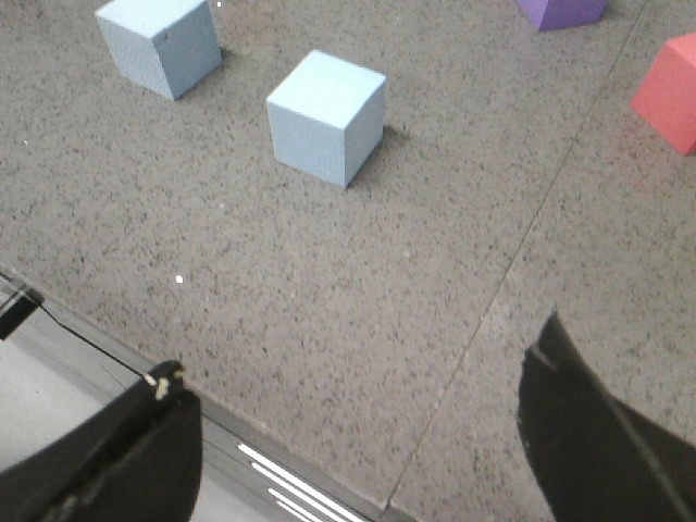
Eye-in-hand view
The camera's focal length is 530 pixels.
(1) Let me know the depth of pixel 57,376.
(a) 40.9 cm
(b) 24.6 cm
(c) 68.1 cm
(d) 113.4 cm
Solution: d
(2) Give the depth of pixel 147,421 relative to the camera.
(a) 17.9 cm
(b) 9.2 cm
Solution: b
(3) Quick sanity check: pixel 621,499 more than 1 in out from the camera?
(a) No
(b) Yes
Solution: b
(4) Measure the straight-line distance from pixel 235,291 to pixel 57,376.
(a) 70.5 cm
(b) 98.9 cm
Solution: b
